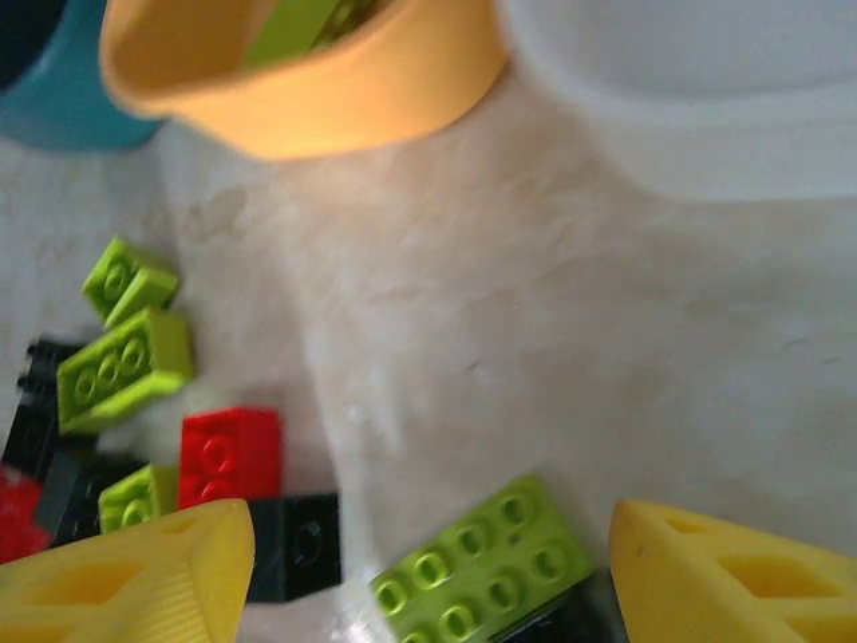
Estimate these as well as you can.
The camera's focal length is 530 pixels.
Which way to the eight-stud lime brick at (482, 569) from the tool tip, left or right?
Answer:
Right
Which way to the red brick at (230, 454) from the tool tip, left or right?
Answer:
Left
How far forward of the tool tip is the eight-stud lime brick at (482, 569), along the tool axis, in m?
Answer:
0.037 m
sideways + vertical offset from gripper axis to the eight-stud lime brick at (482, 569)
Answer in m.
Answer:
0.015 m right; 0.056 m down
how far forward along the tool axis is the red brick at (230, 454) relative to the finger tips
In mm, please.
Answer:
82 mm
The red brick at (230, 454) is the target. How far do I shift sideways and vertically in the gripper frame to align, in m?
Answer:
0.072 m left; 0.052 m down
